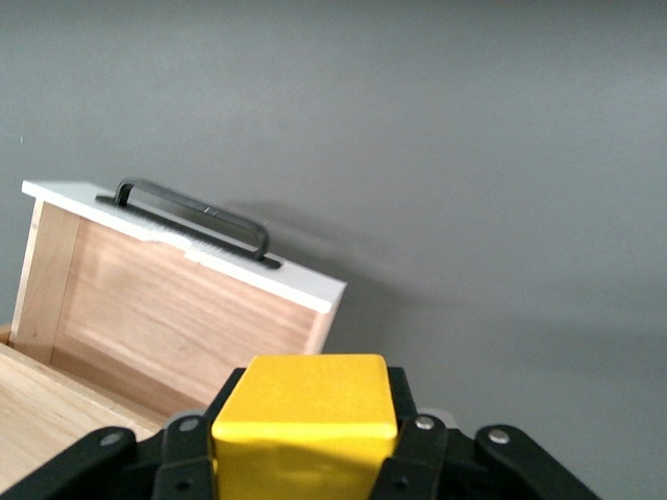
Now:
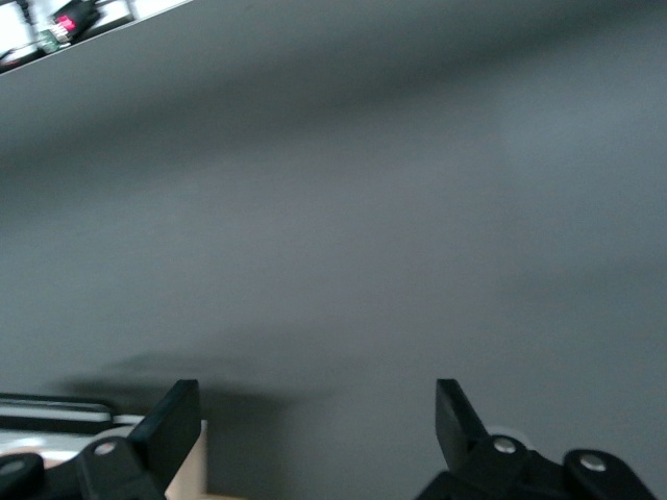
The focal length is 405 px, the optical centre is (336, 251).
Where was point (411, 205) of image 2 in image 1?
[643, 124]
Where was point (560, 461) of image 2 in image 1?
on the gripper
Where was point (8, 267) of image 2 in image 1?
[161, 62]
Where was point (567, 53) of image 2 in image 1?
out of view
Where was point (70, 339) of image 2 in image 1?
[202, 160]
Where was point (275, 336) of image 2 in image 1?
[426, 225]
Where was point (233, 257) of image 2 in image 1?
[414, 124]
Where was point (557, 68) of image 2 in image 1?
out of view
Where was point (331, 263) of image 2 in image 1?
[522, 163]
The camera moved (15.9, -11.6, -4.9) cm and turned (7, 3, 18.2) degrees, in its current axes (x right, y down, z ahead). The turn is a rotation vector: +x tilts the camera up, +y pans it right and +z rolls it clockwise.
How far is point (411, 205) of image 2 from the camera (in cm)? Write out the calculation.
In image 1: (643, 124)
Lens distortion: small
Corrected for the turn = (643, 124) rotated by (-7, -3, -18.2) degrees = (557, 100)
Disparity in x = 557 − 411 = 146 px
Pixels from centre = 557 − 336 = 221 px
Depth = (focal length × move right − pixels from centre × move ahead) ÷ disparity = (405 × 15.9 − 221 × (-4.9)) ÷ 146 = (6439.5 − (-1082.9)) ÷ 146 = 7522.4 ÷ 146 = 51.5 cm
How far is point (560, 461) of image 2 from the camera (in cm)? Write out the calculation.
In image 1: it moves with the camera, so can't triangulate
Depth by eye ≈ 53.8 cm
